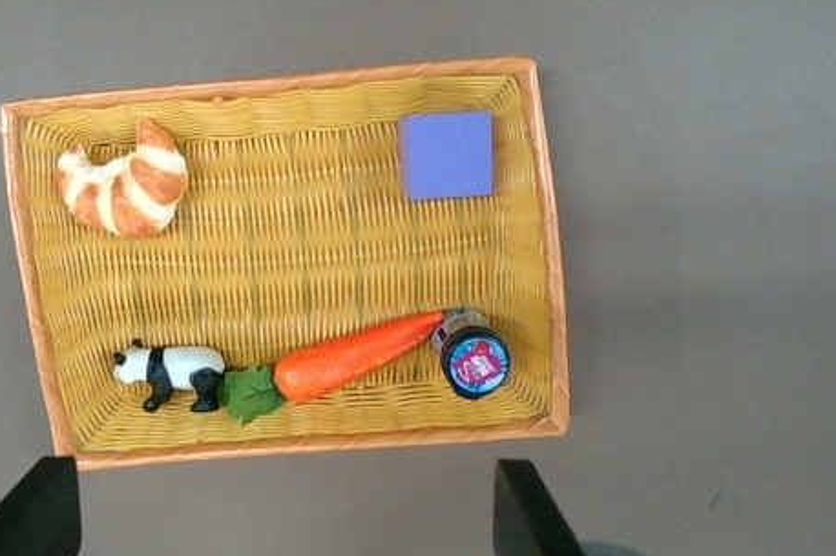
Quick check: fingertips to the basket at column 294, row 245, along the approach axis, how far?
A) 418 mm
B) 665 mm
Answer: A
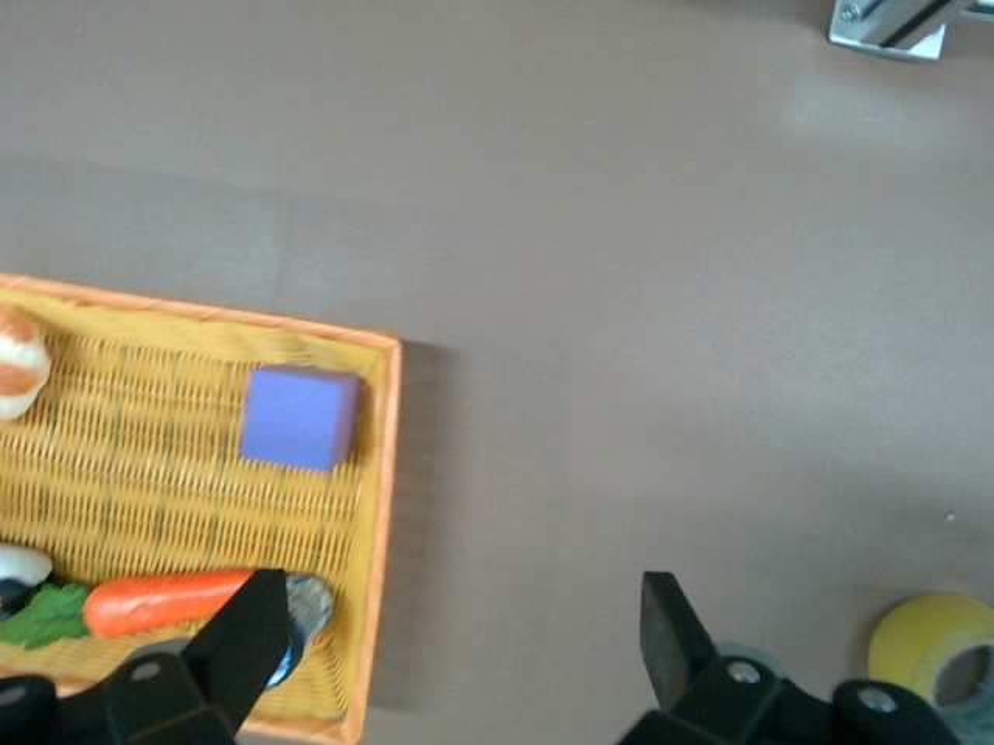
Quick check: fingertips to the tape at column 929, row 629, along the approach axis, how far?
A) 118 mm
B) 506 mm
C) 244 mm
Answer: C
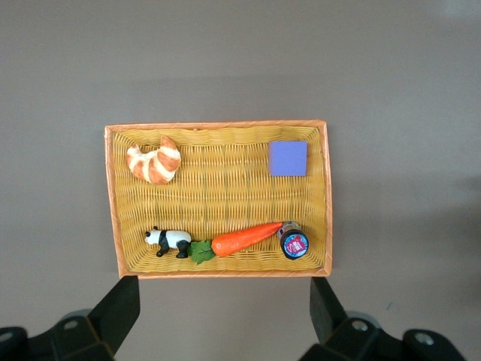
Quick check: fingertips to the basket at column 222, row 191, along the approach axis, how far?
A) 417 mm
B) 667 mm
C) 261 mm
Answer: A
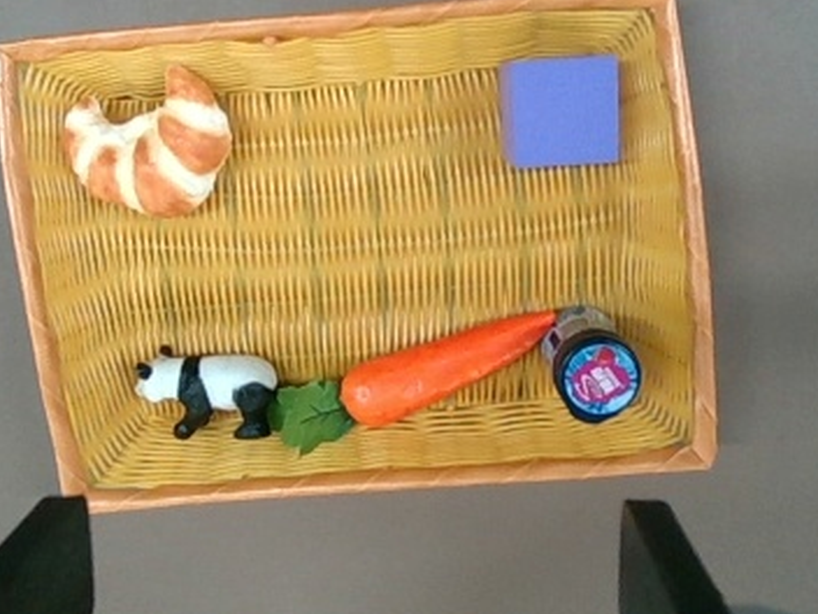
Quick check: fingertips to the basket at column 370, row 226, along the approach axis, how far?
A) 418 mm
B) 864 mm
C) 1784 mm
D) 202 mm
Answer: A
